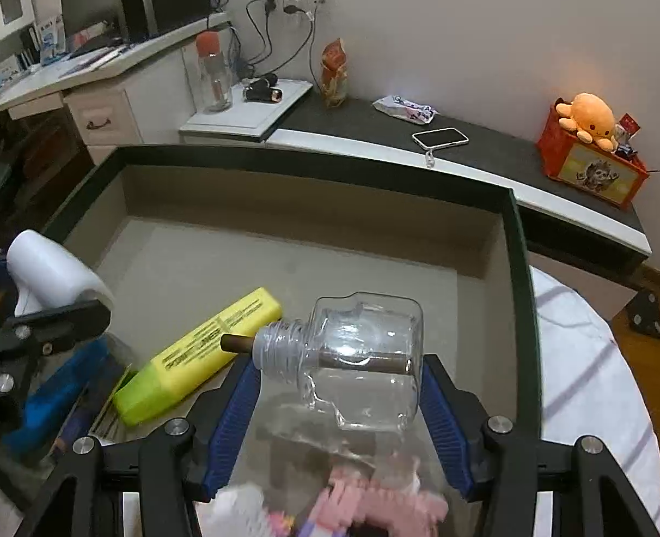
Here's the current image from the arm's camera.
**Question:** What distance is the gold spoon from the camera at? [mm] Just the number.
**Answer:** gold spoon not found

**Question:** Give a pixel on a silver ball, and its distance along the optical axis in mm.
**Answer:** not in this picture

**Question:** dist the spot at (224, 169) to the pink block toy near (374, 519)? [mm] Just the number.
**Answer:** 209

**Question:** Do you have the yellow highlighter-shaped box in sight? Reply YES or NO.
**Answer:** YES

